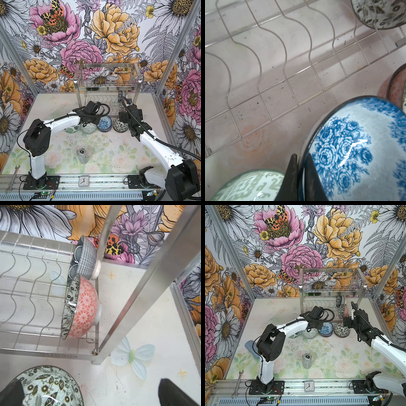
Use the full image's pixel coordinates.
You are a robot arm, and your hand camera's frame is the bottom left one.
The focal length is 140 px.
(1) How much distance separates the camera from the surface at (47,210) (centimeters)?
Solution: 38.5 cm
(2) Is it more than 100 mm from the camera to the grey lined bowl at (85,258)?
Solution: yes
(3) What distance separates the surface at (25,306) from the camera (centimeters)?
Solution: 31.9 cm
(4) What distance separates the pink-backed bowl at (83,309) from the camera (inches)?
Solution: 8.3 in
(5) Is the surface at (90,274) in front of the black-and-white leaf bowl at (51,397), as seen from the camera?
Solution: no
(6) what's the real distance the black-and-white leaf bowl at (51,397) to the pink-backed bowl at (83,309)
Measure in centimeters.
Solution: 15.0 cm
